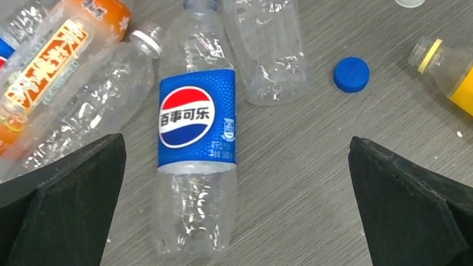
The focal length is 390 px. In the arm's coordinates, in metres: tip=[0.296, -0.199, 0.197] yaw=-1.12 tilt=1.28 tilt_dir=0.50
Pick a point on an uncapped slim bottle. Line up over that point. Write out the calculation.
Uncapped slim bottle: pixel (261, 26)
Spot straight below the gripper: (272, 205)
Offset right in the picture ≈ 0.000 m
Offset up in the picture ≈ 0.136 m
Picture right, in the arm's axes = (cos(yaw), sin(yaw)) = (cos(-1.12), sin(-1.12)) = (0.436, -0.900)
Picture up, in the arm's axes = (-sin(yaw), cos(yaw)) = (0.900, 0.436)
Move = offset right · picture right + offset up · picture up = 0.000 · (0.436, -0.900) + 0.136 · (0.900, 0.436) = (0.122, 0.059) m
Goal = tip + move = (0.296, -0.199) + (0.122, 0.059) = (0.418, -0.140) m
Length of the move = √(0.122² + 0.059²) = 0.136 m
Lined up already (within 0.02 m)? 0.136 ≥ 0.02, so no
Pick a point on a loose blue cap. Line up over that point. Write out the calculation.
Loose blue cap: pixel (352, 73)
Spot straight below the gripper: (272, 205)
Offset right in the picture ≈ 0.074 m
Offset up in the picture ≈ 0.107 m
Picture right, in the arm's axes = (cos(yaw), sin(yaw)) = (cos(-1.12), sin(-1.12)) = (0.436, -0.900)
Picture up, in the arm's axes = (-sin(yaw), cos(yaw)) = (0.900, 0.436)
Move = offset right · picture right + offset up · picture up = 0.074 · (0.436, -0.900) + 0.107 · (0.900, 0.436) = (0.129, -0.020) m
Goal = tip + move = (0.296, -0.199) + (0.129, -0.020) = (0.425, -0.219) m
Length of the move = √(0.129² + (-0.020)²) = 0.131 m
Lined up already (within 0.02 m)? 0.131 ≥ 0.02, so no
